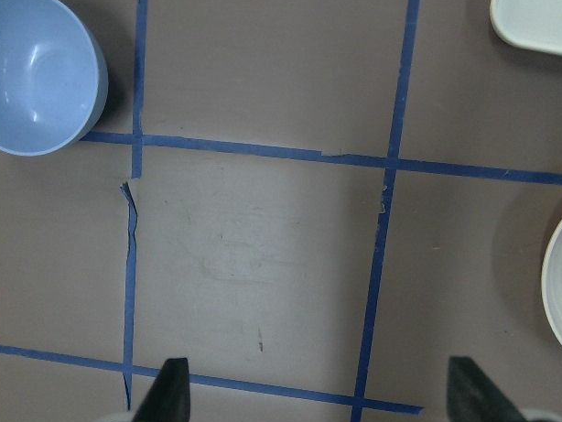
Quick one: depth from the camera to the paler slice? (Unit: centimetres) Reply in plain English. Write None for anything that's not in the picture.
None
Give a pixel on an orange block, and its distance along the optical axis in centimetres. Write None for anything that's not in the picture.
None
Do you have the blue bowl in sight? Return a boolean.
true
